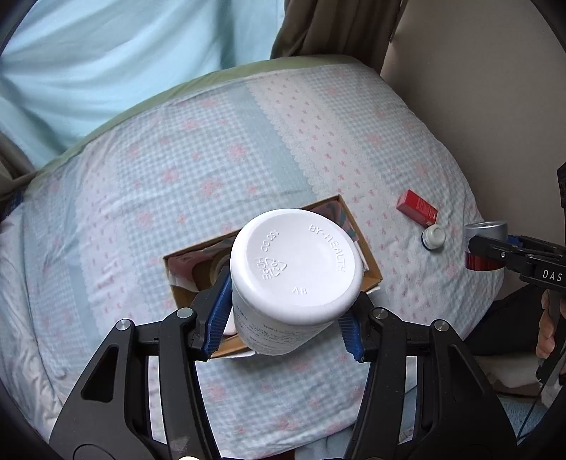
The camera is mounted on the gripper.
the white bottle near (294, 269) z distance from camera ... 8cm
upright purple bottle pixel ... not found
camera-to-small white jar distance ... 41cm
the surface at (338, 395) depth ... 32cm
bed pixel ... (212, 159)
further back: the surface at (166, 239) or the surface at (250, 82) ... the surface at (250, 82)
